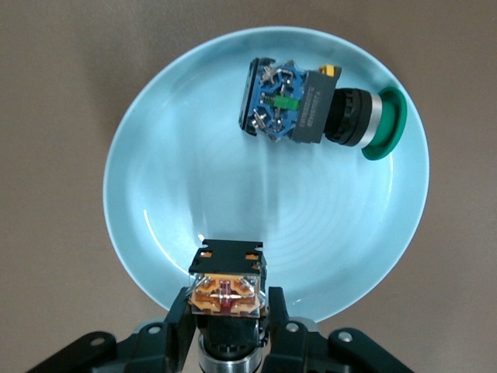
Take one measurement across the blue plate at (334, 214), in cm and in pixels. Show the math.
Real size ≈ 17.8 cm
Edges: (108, 157), (427, 184)
Size in pixels = √((427 - 108)² + (184 - 157)²) = 320 px
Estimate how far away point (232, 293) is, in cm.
13.6
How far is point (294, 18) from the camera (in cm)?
15.5
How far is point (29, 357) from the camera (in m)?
0.210
